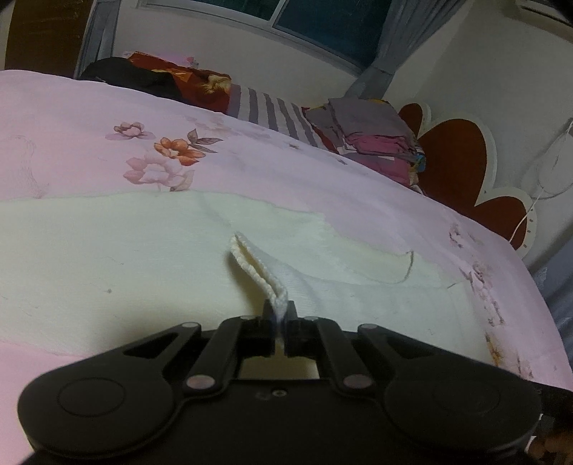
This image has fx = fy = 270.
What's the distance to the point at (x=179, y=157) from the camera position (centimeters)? Around 26.3 centimeters
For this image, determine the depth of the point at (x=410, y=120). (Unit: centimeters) Around 167.4 centimeters
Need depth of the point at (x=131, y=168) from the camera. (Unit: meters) Around 0.221 meters
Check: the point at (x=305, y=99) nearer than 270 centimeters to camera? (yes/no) Yes
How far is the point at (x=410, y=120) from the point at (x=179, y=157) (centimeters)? Around 194.8 centimeters
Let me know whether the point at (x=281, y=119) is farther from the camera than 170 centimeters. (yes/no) No
